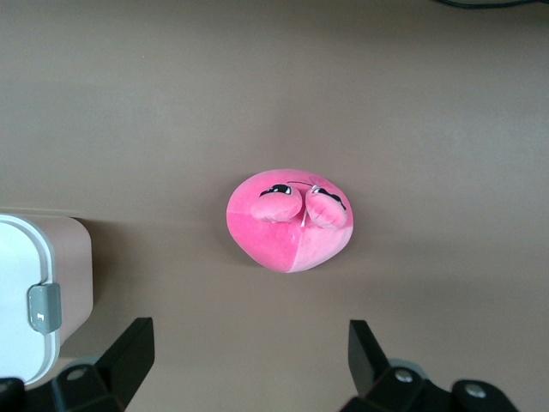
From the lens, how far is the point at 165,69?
0.53 m

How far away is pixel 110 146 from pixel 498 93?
2.095 feet

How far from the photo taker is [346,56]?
0.52 meters

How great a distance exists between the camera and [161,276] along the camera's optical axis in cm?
57.7

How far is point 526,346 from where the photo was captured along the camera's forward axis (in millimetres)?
576

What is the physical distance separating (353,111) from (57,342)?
55.5 centimetres

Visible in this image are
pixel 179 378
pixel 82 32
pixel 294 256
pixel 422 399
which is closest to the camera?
pixel 422 399

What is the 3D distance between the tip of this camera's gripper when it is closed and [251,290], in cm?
42.2

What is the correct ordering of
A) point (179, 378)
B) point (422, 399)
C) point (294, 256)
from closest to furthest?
point (422, 399)
point (294, 256)
point (179, 378)

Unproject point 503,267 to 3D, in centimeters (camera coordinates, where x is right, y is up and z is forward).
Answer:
(38.6, -10.2, 56.0)

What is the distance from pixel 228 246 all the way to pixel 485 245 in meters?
0.43

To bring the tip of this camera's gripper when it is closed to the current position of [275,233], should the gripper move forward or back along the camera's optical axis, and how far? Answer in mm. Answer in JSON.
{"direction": "forward", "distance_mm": 254}

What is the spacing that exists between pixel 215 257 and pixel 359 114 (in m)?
0.34

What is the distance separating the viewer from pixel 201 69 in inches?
20.95

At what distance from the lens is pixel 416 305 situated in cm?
57.2

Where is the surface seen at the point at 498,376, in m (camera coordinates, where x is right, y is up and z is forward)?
(0.394, -0.300, 0.584)

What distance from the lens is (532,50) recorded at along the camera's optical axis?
20.35 inches

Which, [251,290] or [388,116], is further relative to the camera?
[251,290]

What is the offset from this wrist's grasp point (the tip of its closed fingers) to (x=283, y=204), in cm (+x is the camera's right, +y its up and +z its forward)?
(1.8, 6.3, 20.3)

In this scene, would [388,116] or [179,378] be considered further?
[179,378]

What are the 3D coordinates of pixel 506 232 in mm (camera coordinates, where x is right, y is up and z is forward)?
(386, -42, 553)

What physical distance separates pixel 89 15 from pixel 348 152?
0.47 m

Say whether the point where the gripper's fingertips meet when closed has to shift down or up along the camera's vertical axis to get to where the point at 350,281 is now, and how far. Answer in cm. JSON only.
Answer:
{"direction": "down", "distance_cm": 6.8}

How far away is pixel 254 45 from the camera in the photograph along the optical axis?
52.6 centimetres

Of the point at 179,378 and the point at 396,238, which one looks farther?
the point at 179,378

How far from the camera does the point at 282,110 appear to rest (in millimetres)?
537

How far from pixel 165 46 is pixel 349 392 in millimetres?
672
